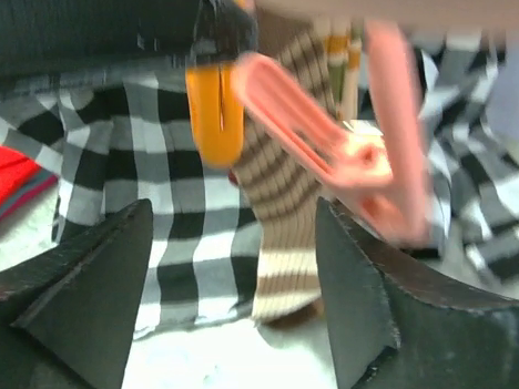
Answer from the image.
<question>Along the viewing direction, how far away is the dangling pink clip at (377, 175)?</question>
<answer>111 millimetres</answer>
<question>How much left-right adjustment before the fingers are lined up with the dangling pink clip at (377, 175)?</question>
<answer>39 millimetres to the right</answer>
